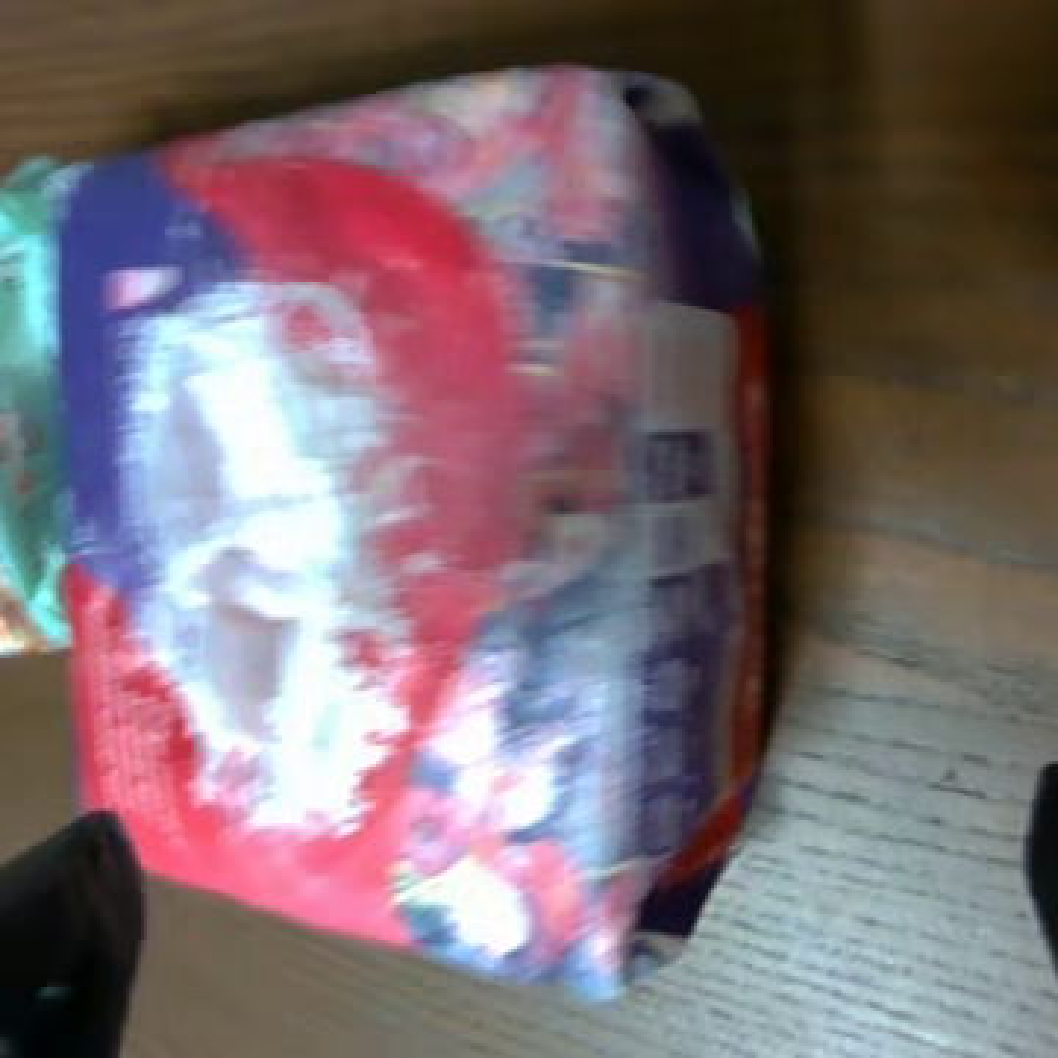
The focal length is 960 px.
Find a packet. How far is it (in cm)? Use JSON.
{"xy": [418, 348], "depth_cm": 12.6}
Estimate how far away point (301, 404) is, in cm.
13.2
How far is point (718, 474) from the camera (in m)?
0.136
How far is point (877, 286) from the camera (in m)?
0.154
